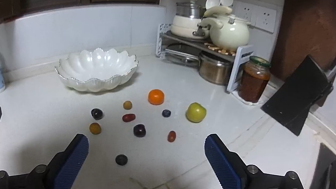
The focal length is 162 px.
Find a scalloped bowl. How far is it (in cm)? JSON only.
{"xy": [97, 73], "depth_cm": 58.2}
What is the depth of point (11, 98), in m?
0.406
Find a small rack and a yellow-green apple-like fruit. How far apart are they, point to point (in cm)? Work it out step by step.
Small rack: at (203, 47), depth ≈ 53.6 cm
Yellow-green apple-like fruit: at (196, 112), depth ≈ 36.3 cm
Difference in the image plane ≈ 21.9 cm
Depth difference = 53.6 − 36.3 = 17.3 cm
Distance = √(difference in the image plane² + depth difference²) = √(21.9² + 17.3²) = 27.9 cm
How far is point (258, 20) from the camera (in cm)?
47.5
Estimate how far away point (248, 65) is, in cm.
44.4
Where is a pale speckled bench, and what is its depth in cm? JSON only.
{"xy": [39, 113], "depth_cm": 36.7}
